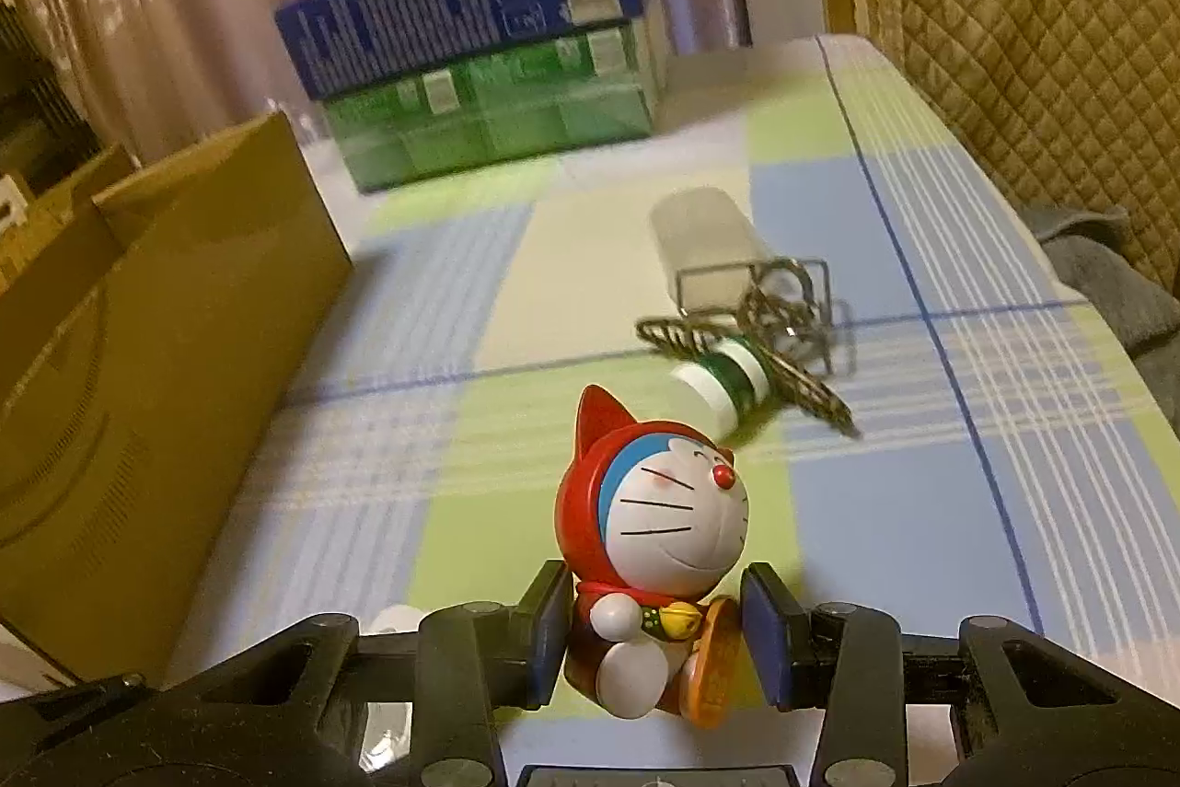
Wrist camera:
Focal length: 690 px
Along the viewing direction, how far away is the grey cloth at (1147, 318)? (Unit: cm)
about 54 cm

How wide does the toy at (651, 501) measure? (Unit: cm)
about 3 cm

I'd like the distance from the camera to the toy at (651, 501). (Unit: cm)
about 13 cm

